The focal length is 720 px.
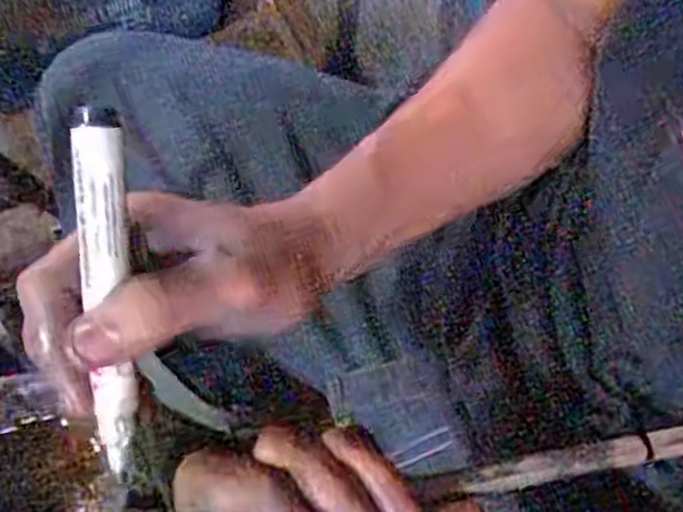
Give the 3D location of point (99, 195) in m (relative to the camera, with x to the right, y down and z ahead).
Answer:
(-0.081, -0.020, 0.237)

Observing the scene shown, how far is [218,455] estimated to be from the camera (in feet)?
0.827

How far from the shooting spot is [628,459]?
30.4cm

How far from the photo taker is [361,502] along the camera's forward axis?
0.834 feet

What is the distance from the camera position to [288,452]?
0.253m

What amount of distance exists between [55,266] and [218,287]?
0.055m

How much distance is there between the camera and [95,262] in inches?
9.39

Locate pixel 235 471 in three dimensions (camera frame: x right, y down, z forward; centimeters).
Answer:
(-3.6, 7.3, 24.8)

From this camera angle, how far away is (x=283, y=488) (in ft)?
0.808

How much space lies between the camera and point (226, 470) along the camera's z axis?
24.8cm

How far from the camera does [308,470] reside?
0.253m

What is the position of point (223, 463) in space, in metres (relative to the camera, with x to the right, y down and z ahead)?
(-0.041, 0.070, 0.250)

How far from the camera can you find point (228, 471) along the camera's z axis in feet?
0.814
